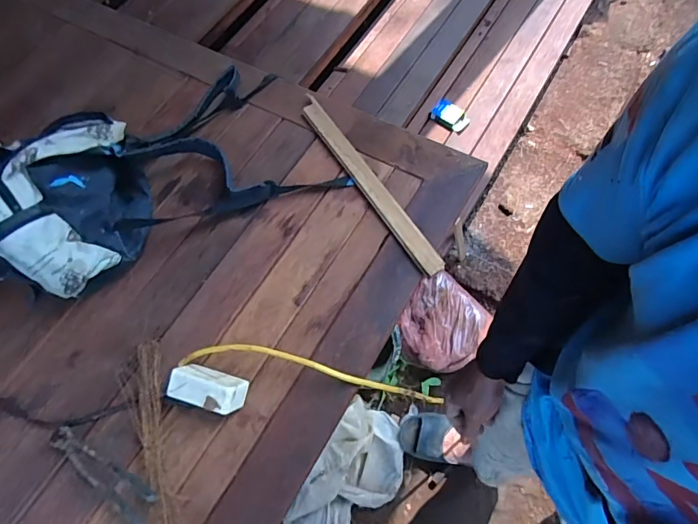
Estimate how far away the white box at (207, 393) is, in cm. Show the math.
Edges: (169, 377), (245, 401)
Actual size ≈ 12.1 cm
Apparent size = √((245 - 169)² + (401 - 377)²) = 80 px
Focal length ≈ 460 px
Distance from the camera = focal length × actual size / apparent size = 460 × 12.1 / 80 = 69.6 cm
